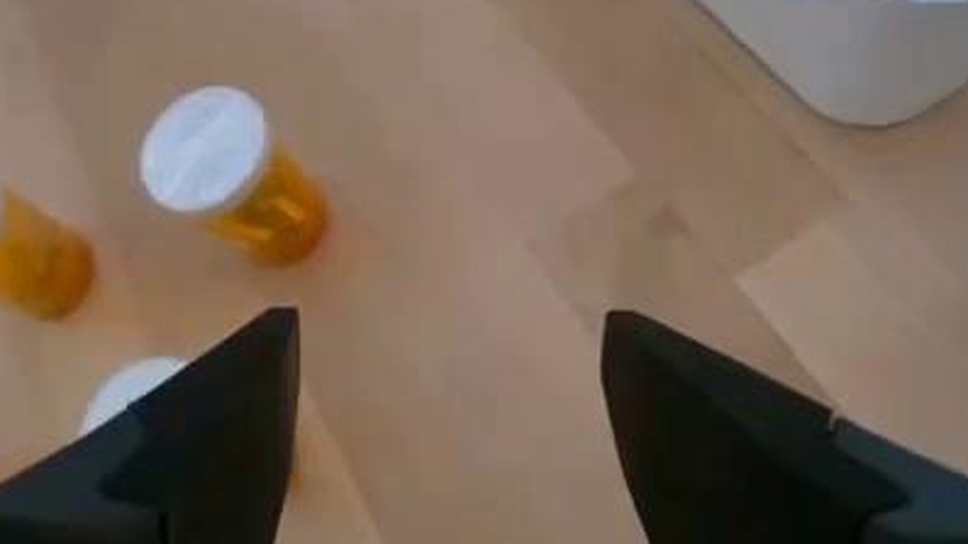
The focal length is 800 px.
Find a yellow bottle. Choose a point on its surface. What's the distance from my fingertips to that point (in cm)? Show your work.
Where the fingertips would meet: pixel (458, 346), depth: about 10.9 cm
Yellow bottle: pixel (220, 176), depth: about 26.2 cm
Ahead = object depth - fingertip depth = 26.2 - 10.9 = 15.3 cm
Right of the fingertips: about -6.3 cm
Down from the fingertips: about -3.0 cm
Distance = sqrt(ahead^2 + right^2 + down^2) = sqrt(15.3^2 + (-6.3)^2 + (-3.0)^2) = 16.8 cm
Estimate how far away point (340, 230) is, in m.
0.318
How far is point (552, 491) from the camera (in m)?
0.252
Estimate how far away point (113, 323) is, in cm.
33.3
